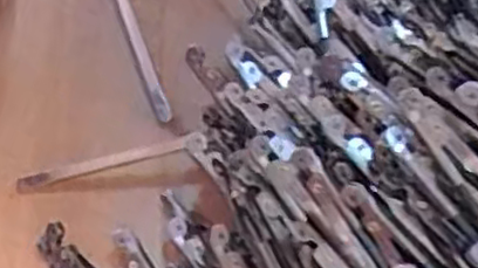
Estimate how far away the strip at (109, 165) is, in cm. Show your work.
Edge pixels: (15, 185), (203, 139)
True size ≈ 6.8 cm
Size in the image = √((203 − 15)² + (185 − 139)²) = 194 px
Focal length ≈ 800 px
Distance from the camera = focal length × true size / size in the image = 800 × 6.8 / 194 = 28.0 cm
